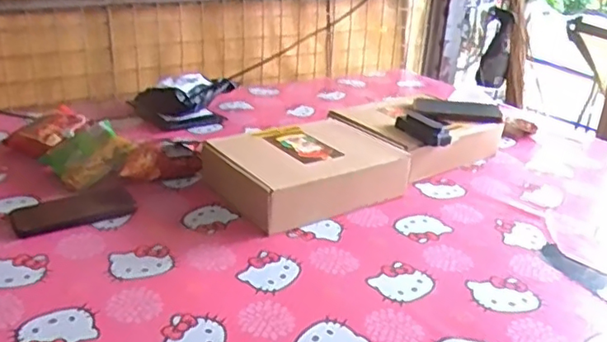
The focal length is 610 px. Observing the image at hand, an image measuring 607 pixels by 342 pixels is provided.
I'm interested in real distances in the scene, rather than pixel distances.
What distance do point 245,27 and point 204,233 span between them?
756 mm

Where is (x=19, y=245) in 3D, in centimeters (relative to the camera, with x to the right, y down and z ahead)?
(-36.8, 9.7, 79.4)

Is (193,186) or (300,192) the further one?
(193,186)

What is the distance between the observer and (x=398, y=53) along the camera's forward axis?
182.1 cm

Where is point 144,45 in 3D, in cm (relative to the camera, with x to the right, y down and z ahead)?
(-34.6, -27.4, 133.5)

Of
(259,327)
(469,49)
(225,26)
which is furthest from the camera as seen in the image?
(469,49)

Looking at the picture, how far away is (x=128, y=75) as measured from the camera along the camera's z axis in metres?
1.33

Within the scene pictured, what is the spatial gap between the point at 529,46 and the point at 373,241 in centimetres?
142.5

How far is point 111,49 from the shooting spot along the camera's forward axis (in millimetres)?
1293

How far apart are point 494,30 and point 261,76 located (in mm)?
828

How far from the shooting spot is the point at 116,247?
802 millimetres

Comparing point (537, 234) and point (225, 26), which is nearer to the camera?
point (537, 234)

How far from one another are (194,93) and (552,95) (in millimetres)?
1355

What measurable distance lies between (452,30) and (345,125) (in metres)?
0.91

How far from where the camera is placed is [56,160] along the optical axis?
0.96 m

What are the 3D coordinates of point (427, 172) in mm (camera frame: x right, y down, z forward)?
(212, 2, 1048)

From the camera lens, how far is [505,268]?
0.81 meters

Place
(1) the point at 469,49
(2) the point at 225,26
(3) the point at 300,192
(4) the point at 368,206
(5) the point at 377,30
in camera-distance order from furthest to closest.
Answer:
(1) the point at 469,49
(5) the point at 377,30
(2) the point at 225,26
(4) the point at 368,206
(3) the point at 300,192

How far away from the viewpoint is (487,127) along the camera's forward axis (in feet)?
3.66

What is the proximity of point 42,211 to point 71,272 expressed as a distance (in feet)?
0.50

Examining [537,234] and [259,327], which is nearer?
[259,327]

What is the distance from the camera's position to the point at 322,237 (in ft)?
2.83

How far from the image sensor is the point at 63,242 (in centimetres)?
79.8
